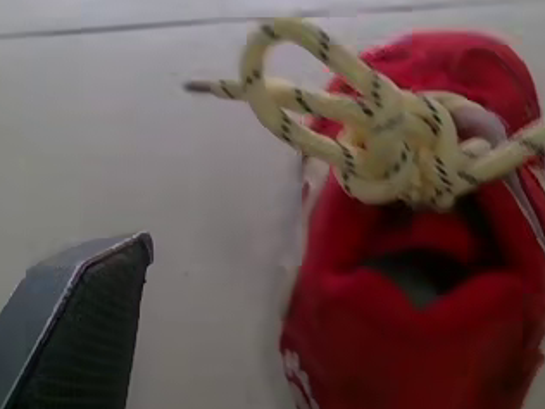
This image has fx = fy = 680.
Compute the depth of the red shoe seen at <414, 327> in camera coordinates.
Answer: The camera is 11.1 cm from the red shoe seen at <414, 327>.
Can you tell if the spot at pixel <107, 19> is closer to the camera than the spot at pixel <335, 259>? (yes/no)
Answer: no
Which one is more in the foreground, the spot at pixel <394, 294> or the spot at pixel <490, 2>?
Answer: The spot at pixel <394, 294>.
